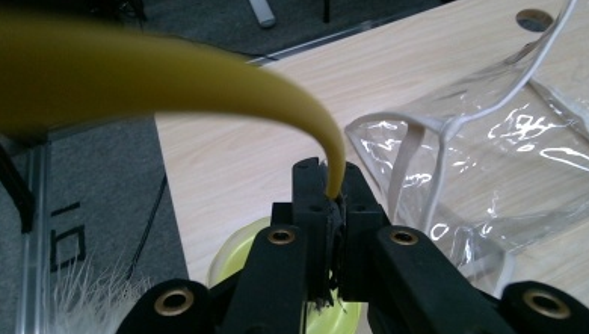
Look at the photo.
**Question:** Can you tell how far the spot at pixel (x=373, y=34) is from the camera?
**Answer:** 0.482 meters

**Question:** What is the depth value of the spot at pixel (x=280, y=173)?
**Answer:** 0.390 meters

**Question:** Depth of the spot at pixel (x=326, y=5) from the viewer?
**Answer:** 1.348 meters

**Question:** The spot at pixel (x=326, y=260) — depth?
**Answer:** 0.086 meters

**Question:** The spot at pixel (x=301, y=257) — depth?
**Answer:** 0.067 meters

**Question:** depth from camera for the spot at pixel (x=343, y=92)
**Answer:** 0.436 meters

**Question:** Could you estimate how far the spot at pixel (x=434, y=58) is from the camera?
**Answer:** 0.452 meters

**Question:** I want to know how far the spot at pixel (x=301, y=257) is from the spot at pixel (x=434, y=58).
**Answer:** 0.462 meters

